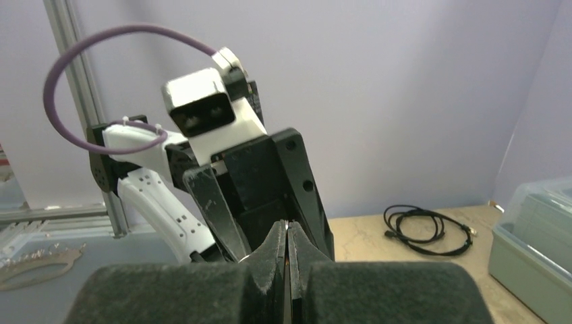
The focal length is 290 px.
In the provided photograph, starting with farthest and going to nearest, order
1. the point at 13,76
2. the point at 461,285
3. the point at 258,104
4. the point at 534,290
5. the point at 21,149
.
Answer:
the point at 21,149
the point at 13,76
the point at 534,290
the point at 258,104
the point at 461,285

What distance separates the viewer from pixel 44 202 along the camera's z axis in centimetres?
76.3

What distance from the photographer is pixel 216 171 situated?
0.743 feet

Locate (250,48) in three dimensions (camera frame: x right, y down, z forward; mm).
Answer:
(-86, -245, 614)

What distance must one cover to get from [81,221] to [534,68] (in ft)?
4.030

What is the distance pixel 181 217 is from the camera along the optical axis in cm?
47.8

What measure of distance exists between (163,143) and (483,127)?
79.4cm

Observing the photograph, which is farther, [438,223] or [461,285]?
[438,223]

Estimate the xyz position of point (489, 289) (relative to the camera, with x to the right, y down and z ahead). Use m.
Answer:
(0.390, 0.244, 0.571)

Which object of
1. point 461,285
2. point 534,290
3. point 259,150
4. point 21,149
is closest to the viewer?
point 461,285

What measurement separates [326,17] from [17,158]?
0.805 m

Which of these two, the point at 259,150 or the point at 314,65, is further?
the point at 314,65

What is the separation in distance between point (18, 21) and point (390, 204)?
96.0 centimetres

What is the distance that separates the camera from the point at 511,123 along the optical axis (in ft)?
2.589

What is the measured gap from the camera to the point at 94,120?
0.627 meters

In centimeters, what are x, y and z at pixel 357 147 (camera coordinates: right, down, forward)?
(16.6, -4.6, 74.4)

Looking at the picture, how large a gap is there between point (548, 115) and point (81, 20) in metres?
1.050

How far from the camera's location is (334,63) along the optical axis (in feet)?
2.141

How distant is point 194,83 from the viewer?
0.653 feet

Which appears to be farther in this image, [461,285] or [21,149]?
[21,149]

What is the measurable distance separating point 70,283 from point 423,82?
0.881m

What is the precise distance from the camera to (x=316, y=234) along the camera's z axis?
20.4 centimetres

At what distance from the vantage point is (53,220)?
2.503 ft
